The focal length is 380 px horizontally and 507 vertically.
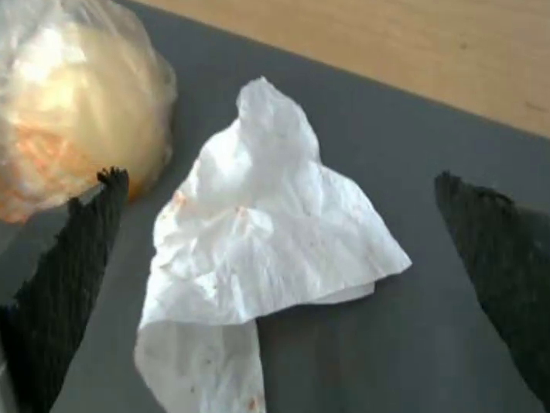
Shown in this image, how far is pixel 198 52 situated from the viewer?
0.242 meters

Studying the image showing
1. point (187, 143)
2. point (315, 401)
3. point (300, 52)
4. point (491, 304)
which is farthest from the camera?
point (300, 52)

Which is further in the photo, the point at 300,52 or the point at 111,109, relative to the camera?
the point at 300,52

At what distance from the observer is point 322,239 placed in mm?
159

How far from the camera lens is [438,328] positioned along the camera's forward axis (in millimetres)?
166

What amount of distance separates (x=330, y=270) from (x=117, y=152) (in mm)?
99

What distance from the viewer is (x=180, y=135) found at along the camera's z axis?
0.207 m

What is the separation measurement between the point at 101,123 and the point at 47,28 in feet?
0.124

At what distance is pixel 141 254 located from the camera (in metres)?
0.168

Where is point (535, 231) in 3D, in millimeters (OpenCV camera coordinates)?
(60, 4, 89)

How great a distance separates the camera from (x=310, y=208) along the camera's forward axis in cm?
16.9

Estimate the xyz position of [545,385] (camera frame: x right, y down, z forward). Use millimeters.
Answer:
(57, 28, 84)

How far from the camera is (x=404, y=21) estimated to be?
27.9cm

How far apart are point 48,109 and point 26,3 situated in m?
0.039

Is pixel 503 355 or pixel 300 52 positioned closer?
pixel 503 355

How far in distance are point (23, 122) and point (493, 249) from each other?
16.7cm

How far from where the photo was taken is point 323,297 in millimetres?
151
